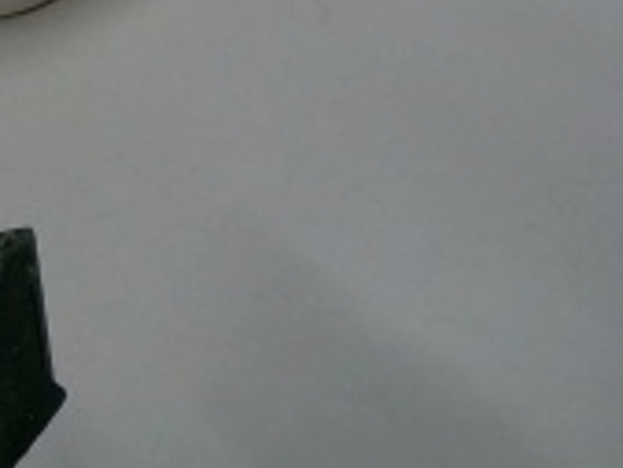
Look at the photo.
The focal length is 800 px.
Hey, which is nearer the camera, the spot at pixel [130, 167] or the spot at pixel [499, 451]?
Looks like the spot at pixel [499, 451].
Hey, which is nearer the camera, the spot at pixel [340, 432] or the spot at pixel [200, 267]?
Looks like the spot at pixel [340, 432].
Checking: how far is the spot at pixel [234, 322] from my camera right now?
The spot at pixel [234, 322] sits about 13.2 cm away.
